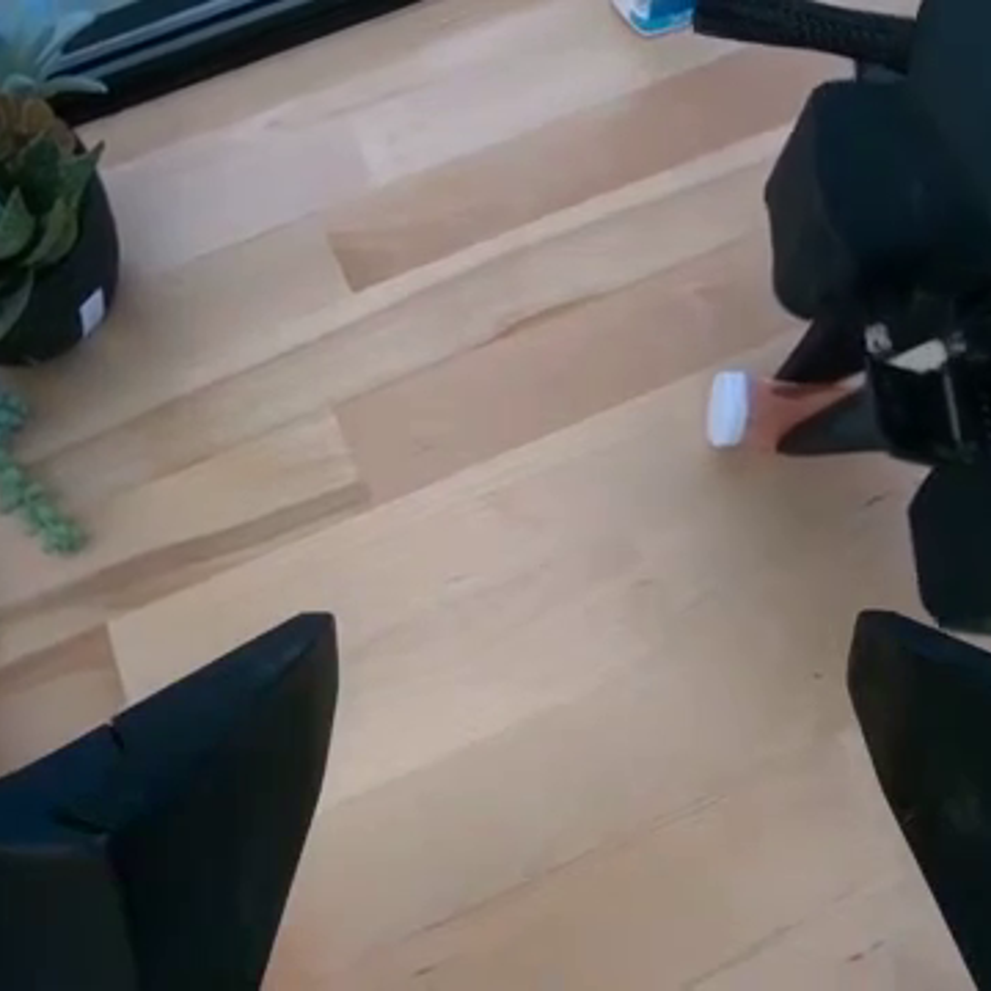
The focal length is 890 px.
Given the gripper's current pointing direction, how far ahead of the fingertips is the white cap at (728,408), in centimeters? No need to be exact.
24
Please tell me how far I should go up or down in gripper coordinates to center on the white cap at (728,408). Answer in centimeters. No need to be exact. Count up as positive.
-3
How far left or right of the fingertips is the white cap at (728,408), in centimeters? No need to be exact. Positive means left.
-7
